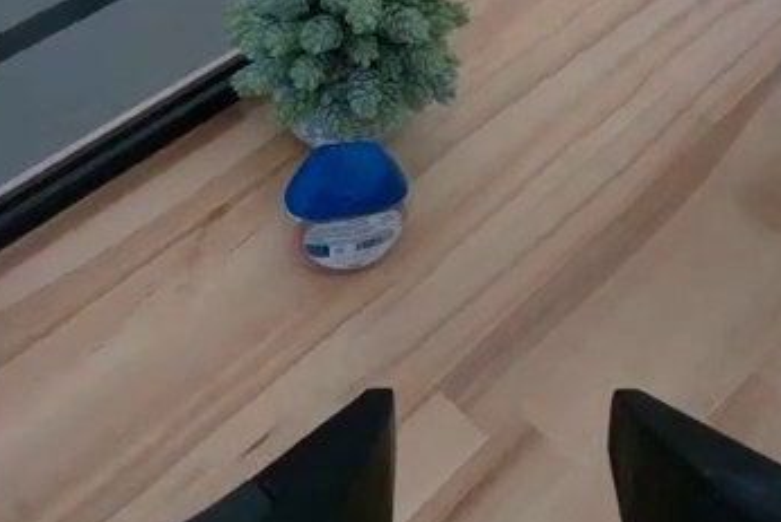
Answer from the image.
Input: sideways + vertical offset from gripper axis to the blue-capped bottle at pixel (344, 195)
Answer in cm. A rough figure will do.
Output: 7 cm left, 3 cm down.
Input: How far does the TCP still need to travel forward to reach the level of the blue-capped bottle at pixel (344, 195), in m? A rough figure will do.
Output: 0.30 m.
